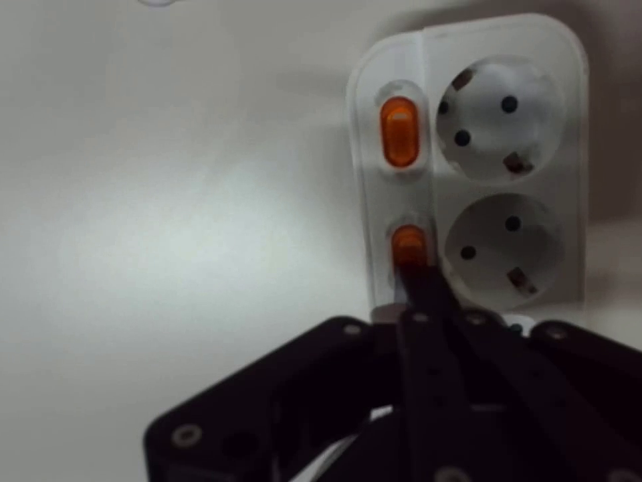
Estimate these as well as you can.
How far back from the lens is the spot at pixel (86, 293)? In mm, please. The spot at pixel (86, 293) sits 232 mm from the camera.
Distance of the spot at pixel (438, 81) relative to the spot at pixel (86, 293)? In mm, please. The spot at pixel (86, 293) and the spot at pixel (438, 81) are 182 mm apart.
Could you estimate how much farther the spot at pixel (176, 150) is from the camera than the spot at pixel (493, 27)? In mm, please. How much farther the spot at pixel (176, 150) is than the spot at pixel (493, 27) from the camera: 60 mm.
